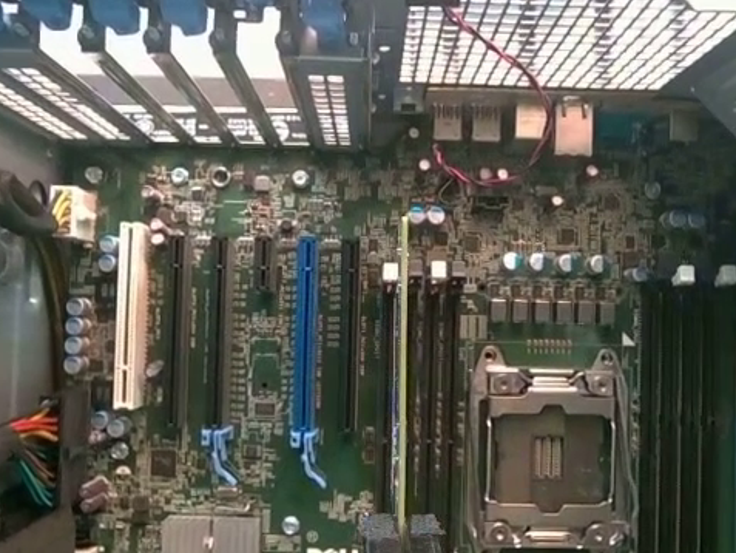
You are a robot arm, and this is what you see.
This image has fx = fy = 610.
(1) Please report the distance between the lens and the processor socket. [m]
Not visible? Then just say "unknown".
Solution: about 0.28 m
(2) Where along the depth axis is the surface at (375, 244), counting from the camera? [m]
Solution: about 0.29 m
(3) The surface at (715, 546) and the surface at (267, 442): distance? [m]
Solution: about 0.22 m
